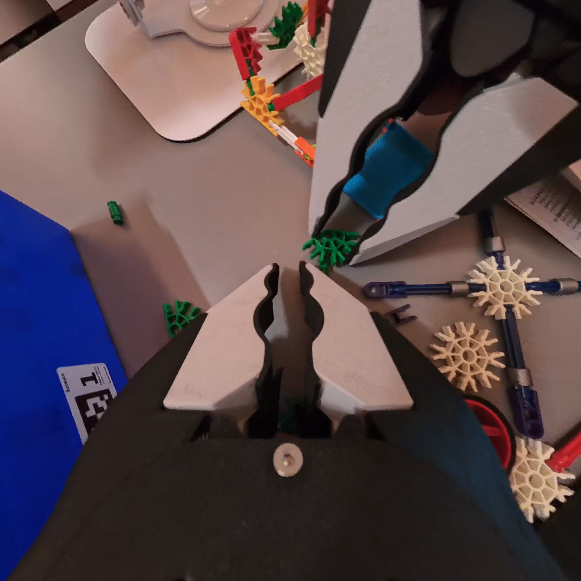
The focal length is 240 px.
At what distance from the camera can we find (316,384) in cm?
7.0

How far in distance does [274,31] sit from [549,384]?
0.278 metres

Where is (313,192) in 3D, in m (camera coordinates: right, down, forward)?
(0.012, -0.053, 0.130)

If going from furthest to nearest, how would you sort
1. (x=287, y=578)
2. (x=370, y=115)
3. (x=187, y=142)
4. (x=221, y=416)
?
(x=187, y=142), (x=370, y=115), (x=221, y=416), (x=287, y=578)

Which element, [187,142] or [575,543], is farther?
[187,142]

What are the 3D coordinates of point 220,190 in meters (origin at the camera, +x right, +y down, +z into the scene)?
(-0.051, -0.073, 0.178)

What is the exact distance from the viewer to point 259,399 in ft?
0.238

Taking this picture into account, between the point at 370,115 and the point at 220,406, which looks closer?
the point at 220,406

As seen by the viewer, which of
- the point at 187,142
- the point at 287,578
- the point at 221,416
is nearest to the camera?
the point at 287,578

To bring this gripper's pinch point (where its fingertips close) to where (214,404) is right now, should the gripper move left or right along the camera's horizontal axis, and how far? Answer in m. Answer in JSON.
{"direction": "left", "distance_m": 0.020}

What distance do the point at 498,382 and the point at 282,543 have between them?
15.5 cm

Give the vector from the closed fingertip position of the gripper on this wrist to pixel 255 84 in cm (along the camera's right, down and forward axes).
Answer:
(-2.3, -11.6, 0.4)

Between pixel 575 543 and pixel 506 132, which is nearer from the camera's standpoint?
pixel 506 132

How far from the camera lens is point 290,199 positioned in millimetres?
172

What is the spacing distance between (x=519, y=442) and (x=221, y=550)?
0.162 meters

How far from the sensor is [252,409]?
0.073 m

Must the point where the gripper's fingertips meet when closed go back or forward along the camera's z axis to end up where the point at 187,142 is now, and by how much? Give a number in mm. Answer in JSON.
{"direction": "forward", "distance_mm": 37}

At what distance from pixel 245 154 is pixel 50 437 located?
19.1cm

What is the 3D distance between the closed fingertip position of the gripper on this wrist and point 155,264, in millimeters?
96

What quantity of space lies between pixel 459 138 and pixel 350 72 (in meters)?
0.046

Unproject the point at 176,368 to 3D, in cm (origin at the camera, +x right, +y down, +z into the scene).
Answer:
(-3.4, 2.3, 7.2)

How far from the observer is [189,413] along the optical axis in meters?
0.062

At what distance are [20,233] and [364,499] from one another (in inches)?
7.70

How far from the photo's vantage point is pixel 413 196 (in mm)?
102

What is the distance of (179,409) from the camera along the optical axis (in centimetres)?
6.2

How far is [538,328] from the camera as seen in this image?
0.465 feet

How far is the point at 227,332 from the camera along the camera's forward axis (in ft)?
0.280
